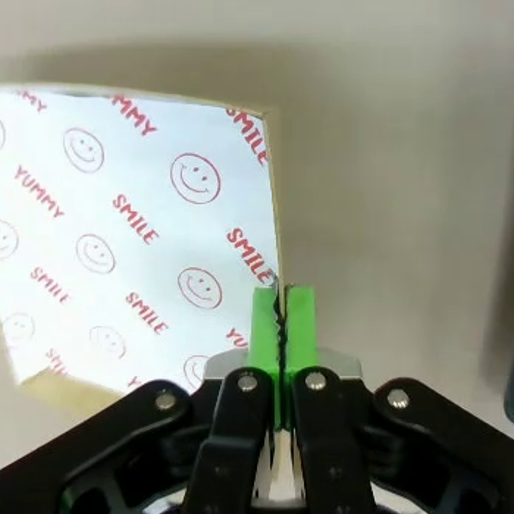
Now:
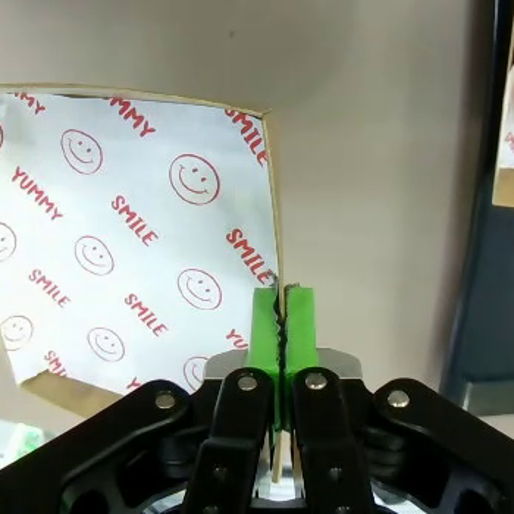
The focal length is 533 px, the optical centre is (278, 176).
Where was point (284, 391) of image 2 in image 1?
on the gripper
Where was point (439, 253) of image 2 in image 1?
[508, 122]
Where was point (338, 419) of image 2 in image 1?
on the gripper
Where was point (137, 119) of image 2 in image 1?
moved
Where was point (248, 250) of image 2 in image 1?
moved
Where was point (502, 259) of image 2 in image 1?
out of view
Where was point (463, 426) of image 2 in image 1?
on the gripper
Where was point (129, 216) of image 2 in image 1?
moved
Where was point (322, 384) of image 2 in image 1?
on the gripper
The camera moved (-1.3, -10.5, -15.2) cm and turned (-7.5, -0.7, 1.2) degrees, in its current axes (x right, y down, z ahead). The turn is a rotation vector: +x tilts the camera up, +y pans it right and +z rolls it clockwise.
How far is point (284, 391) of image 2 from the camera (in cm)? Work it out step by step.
In image 1: it moves with the camera, so can't triangulate
Depth ≈ 11.2 cm
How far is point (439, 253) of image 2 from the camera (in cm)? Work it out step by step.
In image 1: (508, 122)
Lens distortion: too large to triangulate
Depth ≈ 35.6 cm
